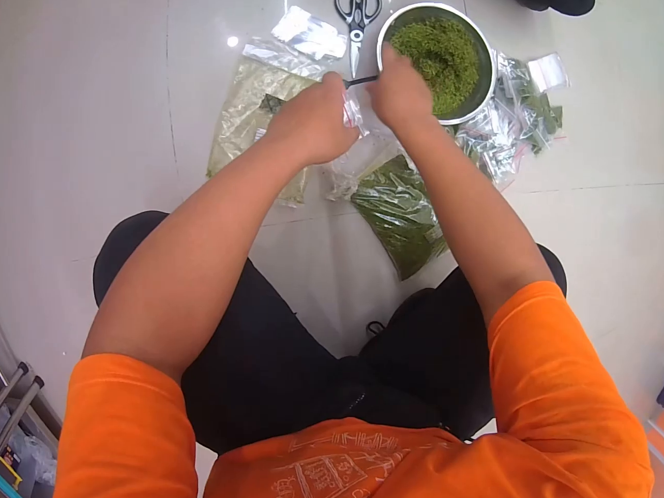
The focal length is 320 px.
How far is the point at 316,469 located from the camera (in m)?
0.217

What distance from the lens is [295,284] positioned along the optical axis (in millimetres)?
636

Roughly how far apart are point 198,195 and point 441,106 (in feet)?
1.523

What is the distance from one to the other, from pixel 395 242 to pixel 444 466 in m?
0.444

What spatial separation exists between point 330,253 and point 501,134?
0.432 m

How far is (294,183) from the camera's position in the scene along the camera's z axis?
0.537 metres

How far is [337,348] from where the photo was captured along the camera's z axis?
0.690 metres

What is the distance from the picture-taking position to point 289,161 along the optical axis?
0.903ft

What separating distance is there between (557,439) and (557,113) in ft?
2.410

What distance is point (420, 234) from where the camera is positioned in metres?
0.578

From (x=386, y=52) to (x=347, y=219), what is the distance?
12.52 inches

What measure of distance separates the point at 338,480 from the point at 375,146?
0.522 meters

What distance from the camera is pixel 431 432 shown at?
13.02 inches

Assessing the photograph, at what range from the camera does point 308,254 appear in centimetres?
61.9

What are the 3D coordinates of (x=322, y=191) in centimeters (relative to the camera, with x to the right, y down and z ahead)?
(-1.7, -10.5, 58.3)

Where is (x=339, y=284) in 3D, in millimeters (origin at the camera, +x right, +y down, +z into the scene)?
(16, 71, 645)

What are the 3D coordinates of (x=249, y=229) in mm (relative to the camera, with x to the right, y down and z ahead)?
(-70, -17, 265)

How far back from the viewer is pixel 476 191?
0.313 meters
